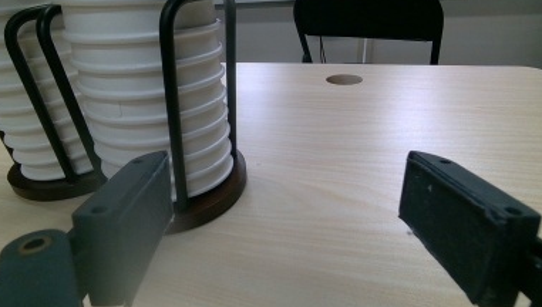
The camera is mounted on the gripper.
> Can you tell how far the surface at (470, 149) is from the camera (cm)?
25.5 centimeters
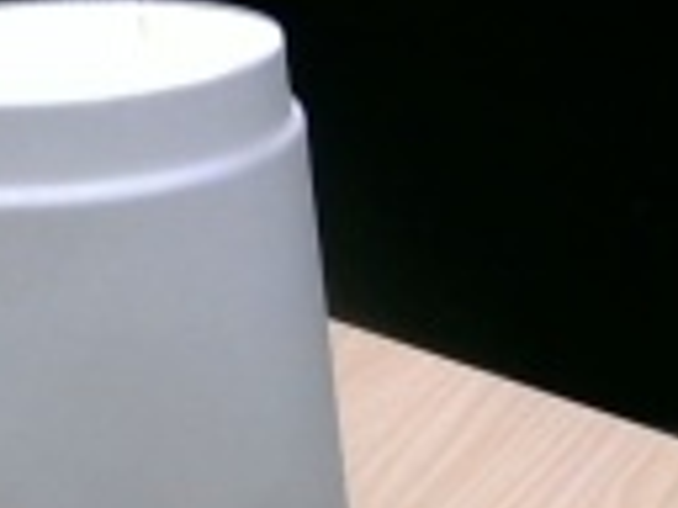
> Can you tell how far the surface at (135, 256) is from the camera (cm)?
12.9 centimeters
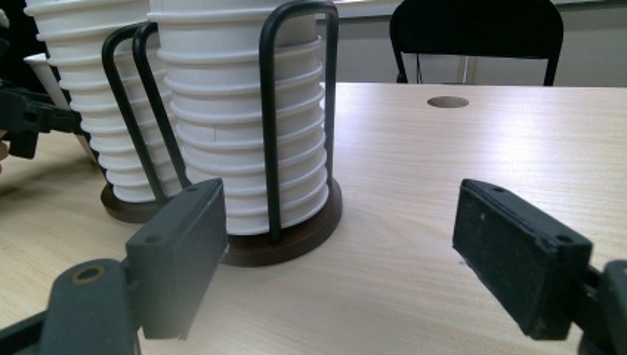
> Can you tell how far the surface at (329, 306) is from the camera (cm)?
15.8 centimeters
